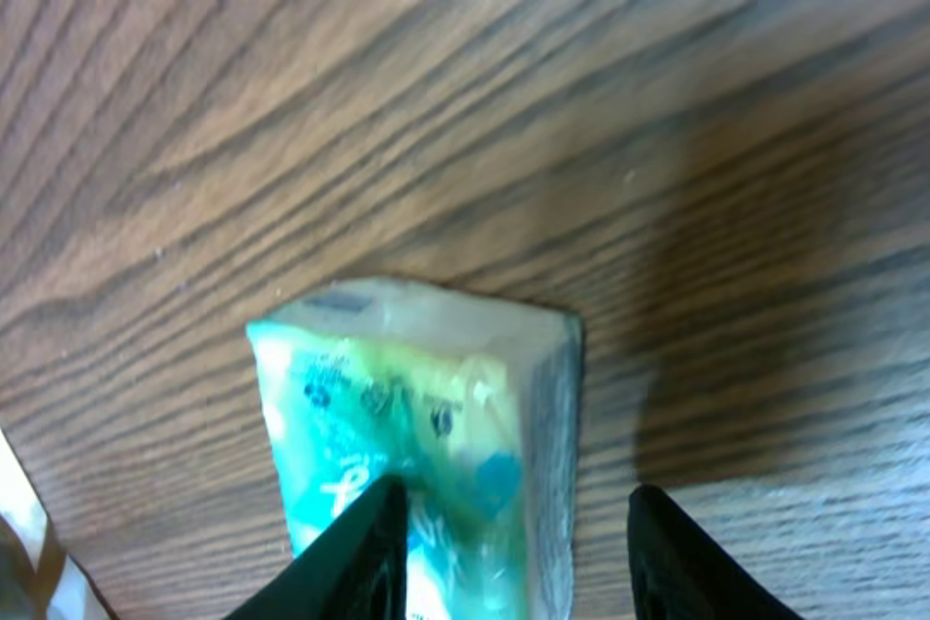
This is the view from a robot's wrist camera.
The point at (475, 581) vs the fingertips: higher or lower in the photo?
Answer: In the photo, the point at (475, 581) appears lower than the fingertips.
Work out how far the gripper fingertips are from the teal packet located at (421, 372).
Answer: The gap is 3.2 centimetres.
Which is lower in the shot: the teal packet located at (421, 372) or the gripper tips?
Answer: In the shot, the gripper tips appear lower than the teal packet located at (421, 372).
